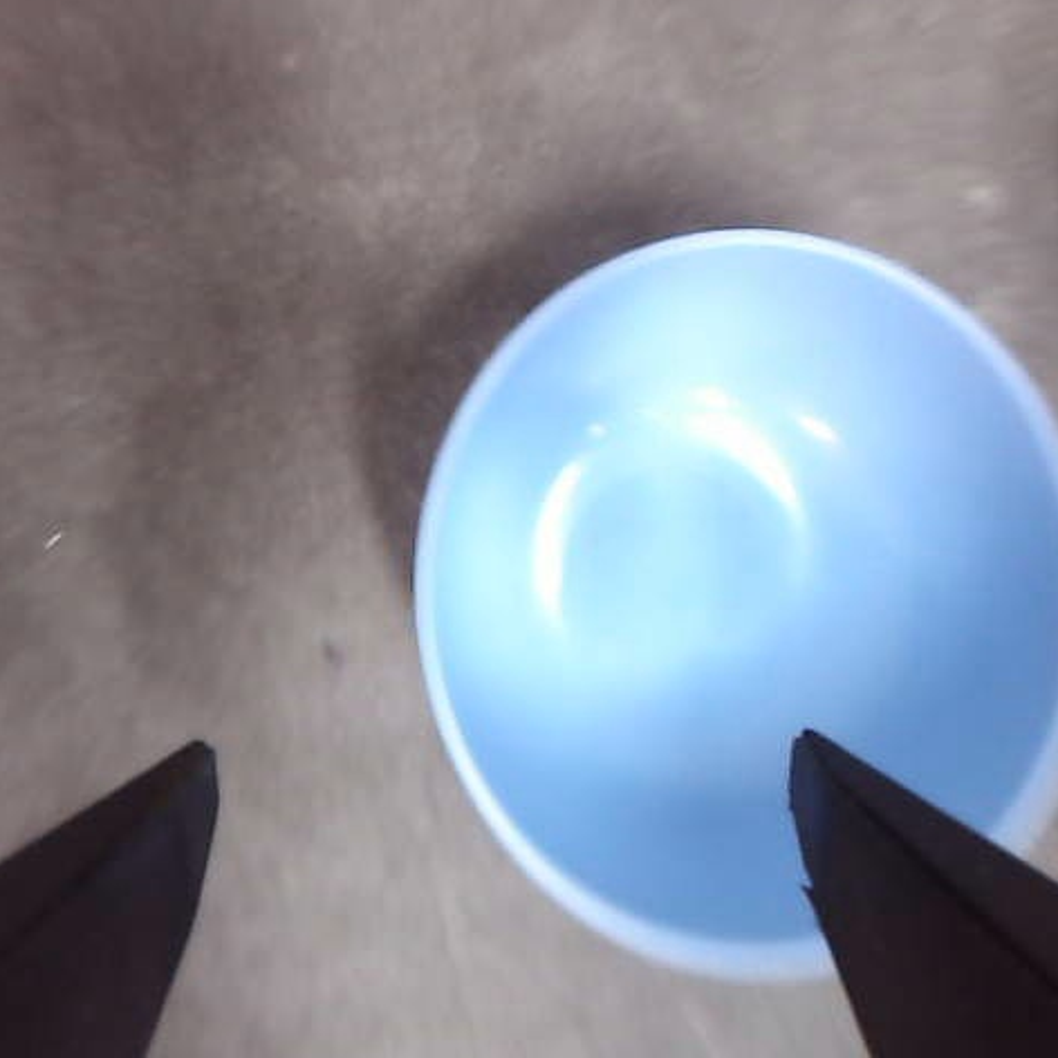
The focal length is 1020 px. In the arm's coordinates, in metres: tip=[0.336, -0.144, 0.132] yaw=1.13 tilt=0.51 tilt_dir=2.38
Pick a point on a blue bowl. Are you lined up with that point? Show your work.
Blue bowl: pixel (752, 496)
Going straight down, the gripper lands at: (459, 731)
Gap right in the image ≈ 0.074 m
Gap up in the image ≈ 0.049 m
Image right, in the arm's axes = (cos(yaw), sin(yaw)) = (cos(1.13), sin(1.13)) = (0.427, 0.904)
Image up, in the arm's axes = (-sin(yaw), cos(yaw)) = (-0.904, 0.427)
Move = gap right × image right + gap up × image up = 0.074 × (0.427, 0.904) + 0.049 × (-0.904, 0.427) = (-0.013, 0.088) m
New position = tip + move = (0.336, -0.144) + (-0.013, 0.088) = (0.323, -0.056) m
Length of the move = √((-0.013)² + 0.088²) = 0.089 m
Lined up (within 0.02 m)? 0.089 ≥ 0.02, so no
